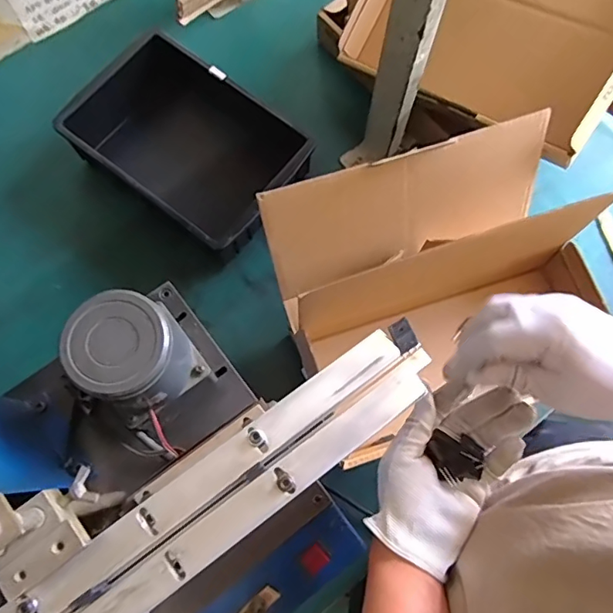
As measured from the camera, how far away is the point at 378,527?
1.245ft

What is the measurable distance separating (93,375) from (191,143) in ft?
1.635

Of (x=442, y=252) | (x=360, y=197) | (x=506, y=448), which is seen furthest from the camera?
(x=360, y=197)

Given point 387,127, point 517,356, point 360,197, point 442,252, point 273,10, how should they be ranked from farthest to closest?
point 273,10 > point 387,127 > point 360,197 > point 442,252 > point 517,356

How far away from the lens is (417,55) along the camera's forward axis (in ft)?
1.889

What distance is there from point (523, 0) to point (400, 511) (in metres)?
0.632

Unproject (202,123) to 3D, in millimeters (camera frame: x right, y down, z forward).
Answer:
(-148, -260, 749)

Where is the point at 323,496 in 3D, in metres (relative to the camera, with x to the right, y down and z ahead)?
(0.016, 0.170, 0.451)

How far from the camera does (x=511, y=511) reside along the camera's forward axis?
37.2 centimetres

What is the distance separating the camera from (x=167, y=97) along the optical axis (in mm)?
728

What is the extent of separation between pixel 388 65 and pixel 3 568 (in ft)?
1.987

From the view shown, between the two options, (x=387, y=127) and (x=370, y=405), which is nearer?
(x=370, y=405)

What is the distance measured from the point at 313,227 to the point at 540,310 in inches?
10.60

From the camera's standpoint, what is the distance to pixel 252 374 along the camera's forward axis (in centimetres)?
69.0

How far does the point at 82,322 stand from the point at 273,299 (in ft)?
1.159

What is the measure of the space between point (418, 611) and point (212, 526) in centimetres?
15.5

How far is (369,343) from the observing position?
0.363m

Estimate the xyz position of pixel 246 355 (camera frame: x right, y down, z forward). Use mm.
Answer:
(-80, 67, 693)

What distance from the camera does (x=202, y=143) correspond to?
2.494 ft

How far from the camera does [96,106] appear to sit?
70.5 centimetres

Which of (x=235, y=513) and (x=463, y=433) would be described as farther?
(x=463, y=433)

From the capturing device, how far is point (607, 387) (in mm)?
325
